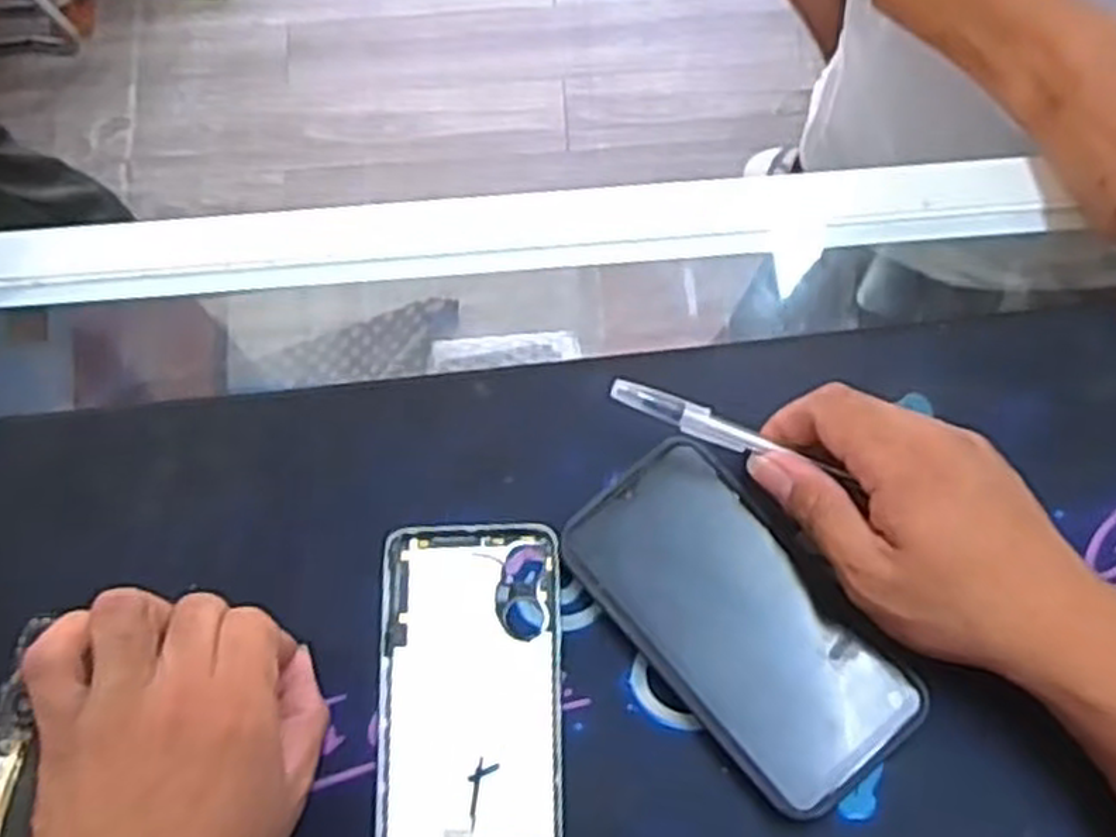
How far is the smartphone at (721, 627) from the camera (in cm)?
43.4
